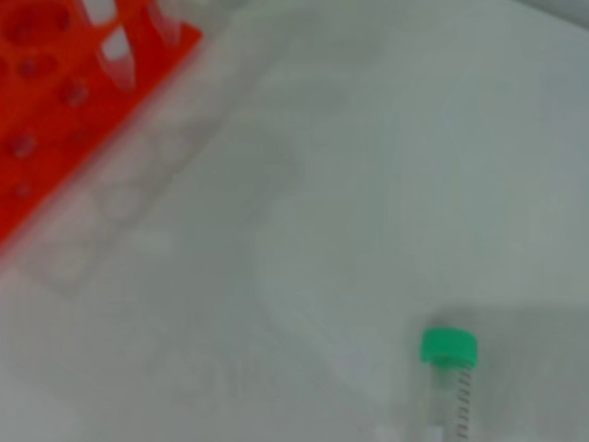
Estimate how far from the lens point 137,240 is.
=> 0.278 meters
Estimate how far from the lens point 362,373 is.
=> 0.246 meters
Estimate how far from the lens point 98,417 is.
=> 0.240 meters
